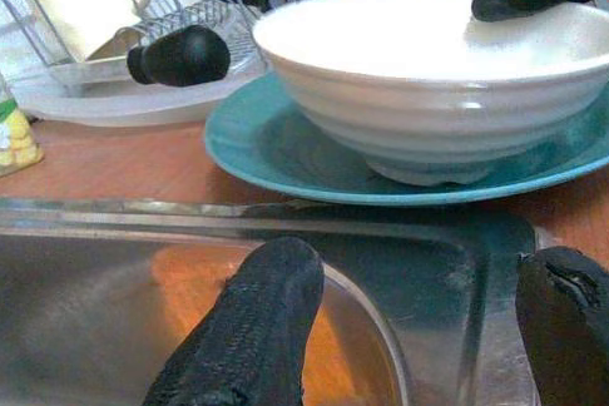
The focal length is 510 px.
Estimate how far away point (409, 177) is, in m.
0.230
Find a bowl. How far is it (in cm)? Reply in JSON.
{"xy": [436, 92], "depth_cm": 16.4}
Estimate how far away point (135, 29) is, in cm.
46.6
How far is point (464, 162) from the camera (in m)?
0.203
